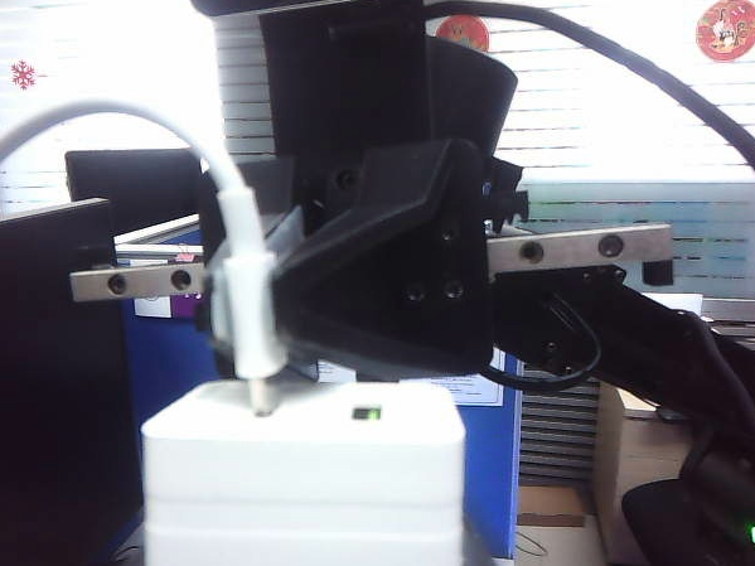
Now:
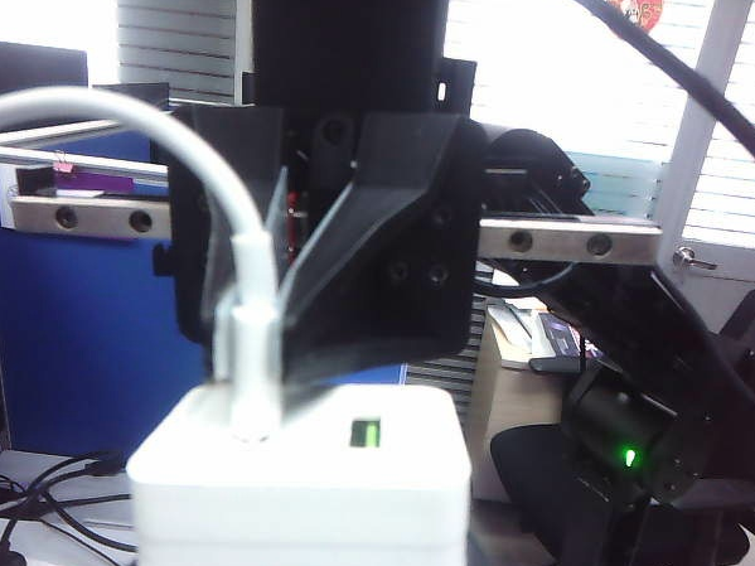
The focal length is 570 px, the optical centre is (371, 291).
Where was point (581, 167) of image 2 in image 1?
[691, 198]
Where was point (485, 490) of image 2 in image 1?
[624, 554]
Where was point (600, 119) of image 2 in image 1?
[706, 146]
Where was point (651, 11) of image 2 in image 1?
[748, 30]
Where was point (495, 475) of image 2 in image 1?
[632, 538]
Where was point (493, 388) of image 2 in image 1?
[619, 443]
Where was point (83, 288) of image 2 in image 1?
[207, 364]
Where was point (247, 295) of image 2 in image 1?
moved
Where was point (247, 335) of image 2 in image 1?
moved
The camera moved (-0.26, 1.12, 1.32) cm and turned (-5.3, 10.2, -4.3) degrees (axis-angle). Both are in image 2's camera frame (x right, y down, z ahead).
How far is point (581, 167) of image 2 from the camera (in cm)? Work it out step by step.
Match in image 1: (691, 198)
Lens distortion: small
Without the rotation = (691, 198) rotated by (5.3, -10.2, 4.3) degrees = (580, 172)
Parallax in y = 172 - 167 = 5 px, too small to triangulate
Estimated depth ≈ 185.6 cm
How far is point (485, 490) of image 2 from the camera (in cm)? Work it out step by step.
Match in image 1: (624, 554)
Lens distortion: small
Without the rotation = (624, 554) rotated by (5.3, -10.2, 4.3) degrees = (487, 493)
Parallax in y = 493 - 490 = 3 px, too small to triangulate
Estimated depth ≈ 212.5 cm
